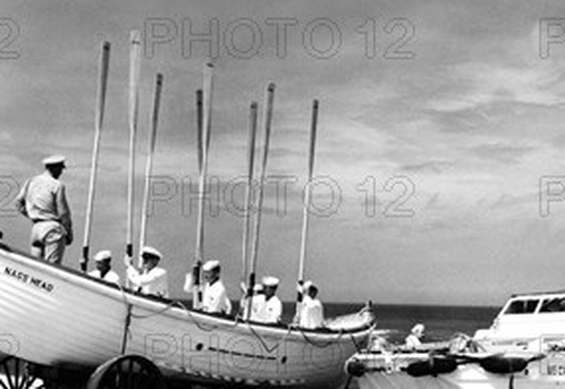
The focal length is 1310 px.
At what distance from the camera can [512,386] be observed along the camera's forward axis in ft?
44.4

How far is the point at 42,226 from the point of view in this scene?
1499 centimetres

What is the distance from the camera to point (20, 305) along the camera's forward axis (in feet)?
47.6

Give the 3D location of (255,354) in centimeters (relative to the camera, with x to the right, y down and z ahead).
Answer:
(-33, 197, 1609)

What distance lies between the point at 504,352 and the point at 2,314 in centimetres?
549

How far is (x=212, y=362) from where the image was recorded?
15.7 metres

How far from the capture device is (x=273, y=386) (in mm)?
16479

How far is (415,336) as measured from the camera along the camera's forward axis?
16467mm

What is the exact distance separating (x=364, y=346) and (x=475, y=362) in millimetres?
4689

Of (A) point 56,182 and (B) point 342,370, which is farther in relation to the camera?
(B) point 342,370

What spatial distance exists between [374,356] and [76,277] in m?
3.51

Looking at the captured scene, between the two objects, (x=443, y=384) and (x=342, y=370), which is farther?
(x=342, y=370)

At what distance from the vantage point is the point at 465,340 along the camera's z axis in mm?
14317

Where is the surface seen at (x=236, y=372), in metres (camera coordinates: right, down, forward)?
(-0.57, 2.16, 15.95)

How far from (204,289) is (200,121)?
3.22 m

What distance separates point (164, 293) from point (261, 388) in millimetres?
1758

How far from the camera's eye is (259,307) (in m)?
17.6

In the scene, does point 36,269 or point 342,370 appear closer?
point 36,269

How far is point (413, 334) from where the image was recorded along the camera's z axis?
54.6 feet

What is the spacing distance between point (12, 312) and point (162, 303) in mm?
1679

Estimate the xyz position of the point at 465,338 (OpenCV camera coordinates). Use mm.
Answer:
(2002, 1579, 14280)
